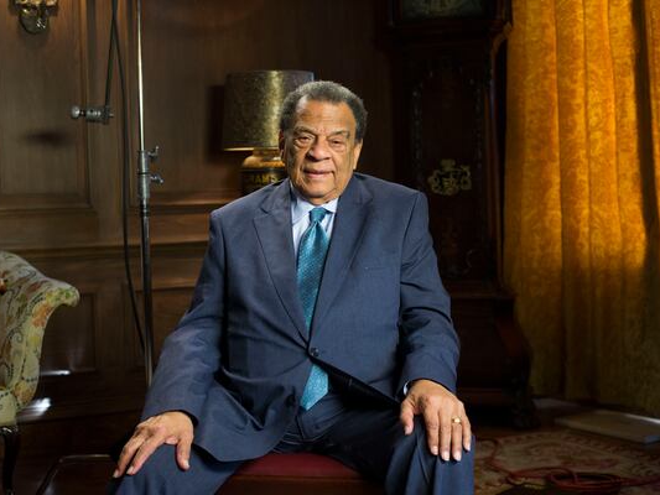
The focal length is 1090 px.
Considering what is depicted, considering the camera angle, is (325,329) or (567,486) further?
(567,486)

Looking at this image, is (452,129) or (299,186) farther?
(452,129)

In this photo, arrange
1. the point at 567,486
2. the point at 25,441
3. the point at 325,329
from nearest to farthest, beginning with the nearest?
the point at 325,329, the point at 567,486, the point at 25,441

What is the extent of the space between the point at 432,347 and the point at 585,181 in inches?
97.7

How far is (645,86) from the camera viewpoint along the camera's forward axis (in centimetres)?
430

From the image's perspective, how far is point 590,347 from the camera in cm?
463

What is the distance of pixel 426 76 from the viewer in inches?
173

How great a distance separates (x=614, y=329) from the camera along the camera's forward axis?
4497 millimetres

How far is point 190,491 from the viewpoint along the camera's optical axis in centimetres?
214

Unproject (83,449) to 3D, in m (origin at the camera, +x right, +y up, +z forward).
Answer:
(-0.94, -0.77, 4.14)

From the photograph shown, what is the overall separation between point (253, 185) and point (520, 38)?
1493mm

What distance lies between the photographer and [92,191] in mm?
4190

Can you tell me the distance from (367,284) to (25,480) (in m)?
1.91

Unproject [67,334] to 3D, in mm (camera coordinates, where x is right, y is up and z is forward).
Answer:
(-1010, -336, 4189)

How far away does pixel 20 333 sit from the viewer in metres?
3.40

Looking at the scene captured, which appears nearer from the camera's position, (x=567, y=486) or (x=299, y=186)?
(x=299, y=186)

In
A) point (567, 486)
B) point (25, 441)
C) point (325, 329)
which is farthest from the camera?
point (25, 441)

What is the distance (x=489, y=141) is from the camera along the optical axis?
4.34m

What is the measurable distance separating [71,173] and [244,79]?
30.3 inches

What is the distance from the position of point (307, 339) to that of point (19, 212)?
206 centimetres

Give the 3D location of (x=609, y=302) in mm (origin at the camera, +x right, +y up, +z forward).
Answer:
(1153, -227, 4509)

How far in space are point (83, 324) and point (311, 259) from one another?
78.5 inches

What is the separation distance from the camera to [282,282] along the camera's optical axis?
2.40 meters
